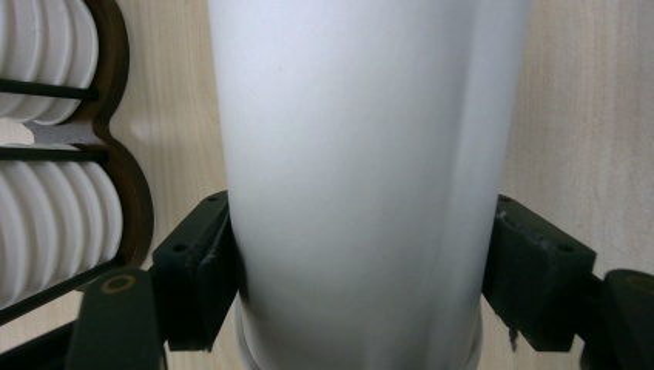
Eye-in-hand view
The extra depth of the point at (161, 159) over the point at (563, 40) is 6.5 cm.
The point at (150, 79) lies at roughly 19.6 cm from the camera.
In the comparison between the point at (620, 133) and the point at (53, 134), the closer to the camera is the point at (620, 133).
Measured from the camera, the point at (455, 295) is 6.1 cm away.
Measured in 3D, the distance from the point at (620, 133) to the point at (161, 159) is 22.6 cm.
